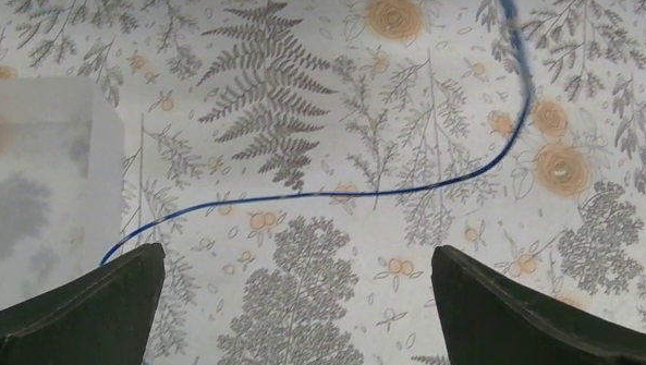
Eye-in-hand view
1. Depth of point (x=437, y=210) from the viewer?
329 mm
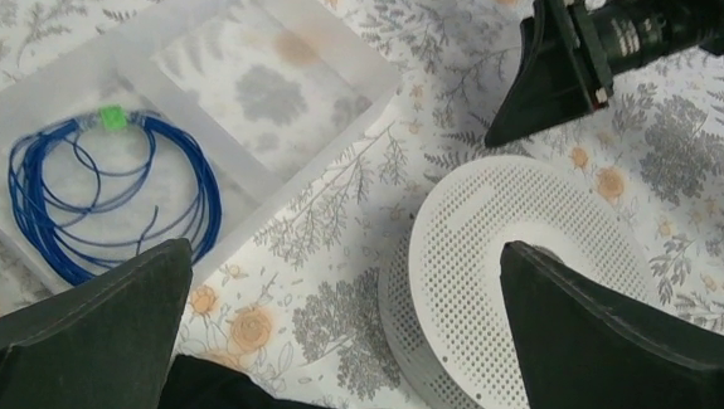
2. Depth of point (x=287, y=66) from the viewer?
475 mm
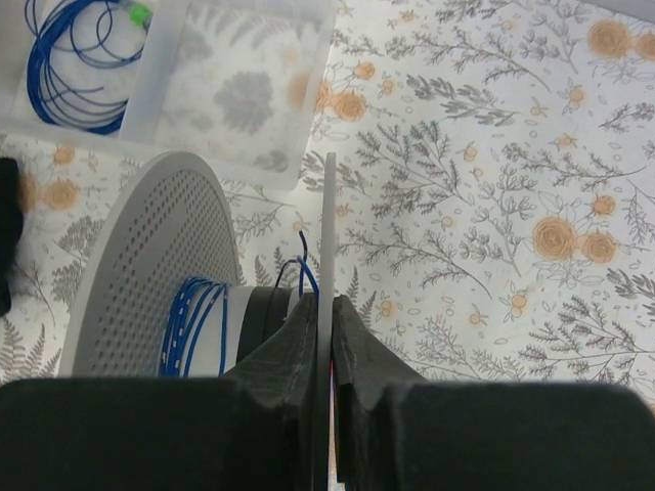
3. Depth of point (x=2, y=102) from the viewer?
411 mm
